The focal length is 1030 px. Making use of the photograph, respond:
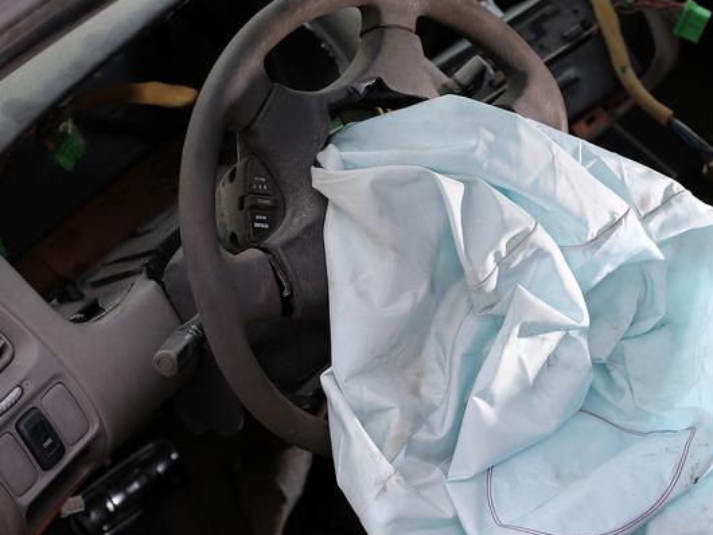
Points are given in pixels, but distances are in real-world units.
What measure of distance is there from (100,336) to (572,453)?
1.90ft

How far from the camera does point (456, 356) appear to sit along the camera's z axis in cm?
101

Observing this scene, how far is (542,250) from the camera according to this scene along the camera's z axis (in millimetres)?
989

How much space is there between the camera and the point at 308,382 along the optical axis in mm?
1196

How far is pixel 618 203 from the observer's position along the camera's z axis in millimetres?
1029

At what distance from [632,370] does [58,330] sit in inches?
25.5

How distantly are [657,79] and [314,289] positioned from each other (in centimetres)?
96

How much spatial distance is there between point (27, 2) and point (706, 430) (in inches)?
31.2

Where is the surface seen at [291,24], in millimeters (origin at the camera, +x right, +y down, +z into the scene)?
(-68, -252, 1079)

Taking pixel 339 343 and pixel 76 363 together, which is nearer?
pixel 339 343

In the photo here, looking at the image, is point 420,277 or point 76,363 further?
point 76,363

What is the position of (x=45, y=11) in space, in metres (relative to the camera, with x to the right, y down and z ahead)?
(-0.32, -0.27, 1.09)

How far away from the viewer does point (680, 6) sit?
1.60 metres

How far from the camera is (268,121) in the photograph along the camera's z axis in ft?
3.58

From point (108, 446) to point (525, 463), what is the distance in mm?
557

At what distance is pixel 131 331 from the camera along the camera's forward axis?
126 cm

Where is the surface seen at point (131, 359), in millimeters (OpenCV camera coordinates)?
(-275, 113, 1265)

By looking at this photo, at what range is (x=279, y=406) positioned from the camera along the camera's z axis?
1038 mm

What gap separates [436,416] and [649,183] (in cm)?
34

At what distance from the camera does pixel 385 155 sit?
1.07 m

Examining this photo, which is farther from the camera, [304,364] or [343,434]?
[304,364]
